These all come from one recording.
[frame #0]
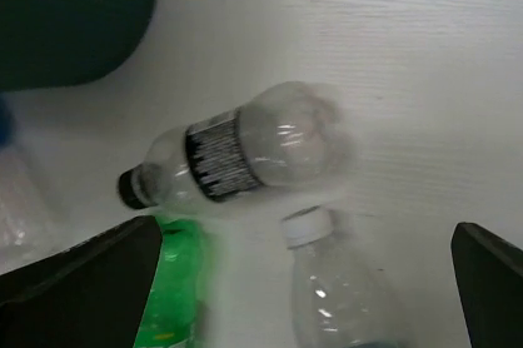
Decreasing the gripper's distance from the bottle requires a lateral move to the right.
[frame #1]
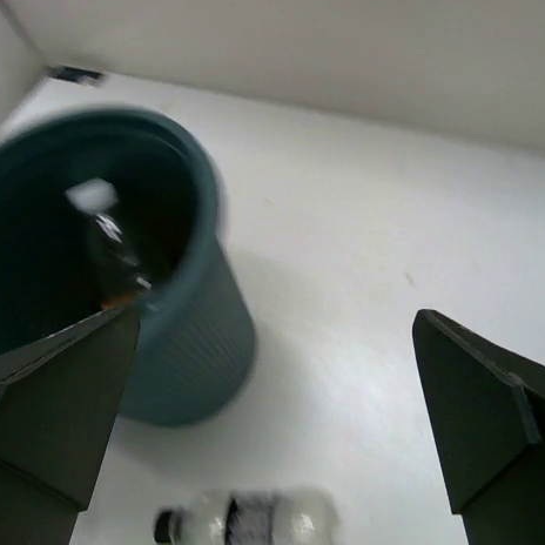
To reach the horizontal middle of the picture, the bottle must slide right.
